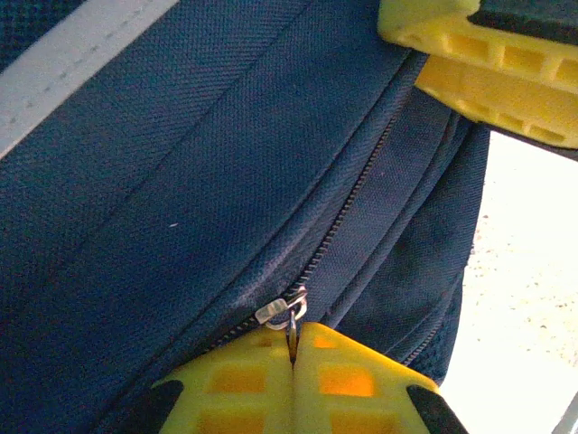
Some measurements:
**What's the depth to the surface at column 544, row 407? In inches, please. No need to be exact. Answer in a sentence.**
From the viewpoint of this photo, the surface at column 544, row 407 is 10 inches away.

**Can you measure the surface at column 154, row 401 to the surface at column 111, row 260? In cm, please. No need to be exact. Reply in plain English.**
Straight-line distance, the surface at column 154, row 401 to the surface at column 111, row 260: 3 centimeters.

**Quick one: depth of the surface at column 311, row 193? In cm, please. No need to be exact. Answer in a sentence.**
From where the picture was taken, the surface at column 311, row 193 is about 8 centimeters away.

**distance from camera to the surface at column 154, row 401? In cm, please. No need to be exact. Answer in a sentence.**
Looking through the camera, the surface at column 154, row 401 is about 6 centimeters away.

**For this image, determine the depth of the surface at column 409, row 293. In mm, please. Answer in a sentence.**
In this image, the depth of the surface at column 409, row 293 is roughly 137 millimeters.

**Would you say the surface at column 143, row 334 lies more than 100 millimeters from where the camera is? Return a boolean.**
False

